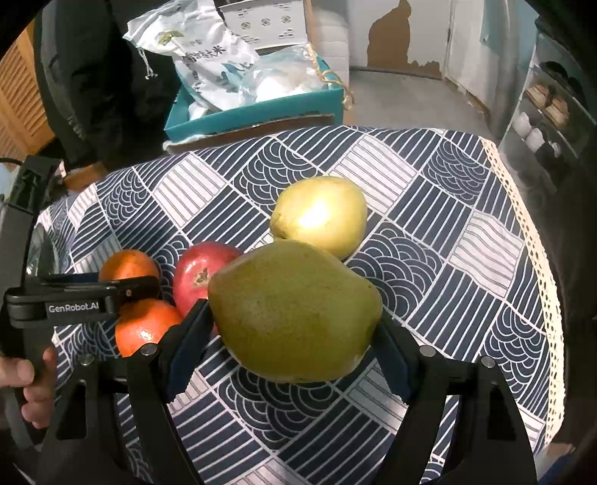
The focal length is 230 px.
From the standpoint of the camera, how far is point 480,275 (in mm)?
167

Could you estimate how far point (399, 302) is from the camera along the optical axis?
0.175 metres

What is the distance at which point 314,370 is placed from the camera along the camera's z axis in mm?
87

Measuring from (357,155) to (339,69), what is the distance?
0.900 meters

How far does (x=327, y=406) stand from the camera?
143mm

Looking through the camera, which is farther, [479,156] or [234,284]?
[479,156]

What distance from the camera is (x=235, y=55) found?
405 mm

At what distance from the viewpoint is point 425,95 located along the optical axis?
3.302 ft

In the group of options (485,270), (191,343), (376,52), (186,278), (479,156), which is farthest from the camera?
(376,52)

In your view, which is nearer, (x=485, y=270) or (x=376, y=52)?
(x=485, y=270)

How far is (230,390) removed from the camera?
0.506 ft

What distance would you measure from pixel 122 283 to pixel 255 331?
0.120 meters

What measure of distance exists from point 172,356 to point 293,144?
0.236 m

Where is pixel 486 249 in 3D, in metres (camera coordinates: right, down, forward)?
(0.184, 0.007, 0.174)

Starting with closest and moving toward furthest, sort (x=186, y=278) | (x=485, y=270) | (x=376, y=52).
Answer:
(x=186, y=278), (x=485, y=270), (x=376, y=52)

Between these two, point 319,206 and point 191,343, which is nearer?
point 191,343

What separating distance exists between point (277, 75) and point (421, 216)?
14.94 inches

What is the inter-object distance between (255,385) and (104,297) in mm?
127

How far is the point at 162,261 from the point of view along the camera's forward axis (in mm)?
215

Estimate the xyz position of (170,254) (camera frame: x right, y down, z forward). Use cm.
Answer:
(-13.3, 1.3, 21.8)

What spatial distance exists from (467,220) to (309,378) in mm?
214

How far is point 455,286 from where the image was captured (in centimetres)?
17.0

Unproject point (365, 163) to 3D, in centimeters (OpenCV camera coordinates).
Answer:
(7.2, -8.4, 23.3)
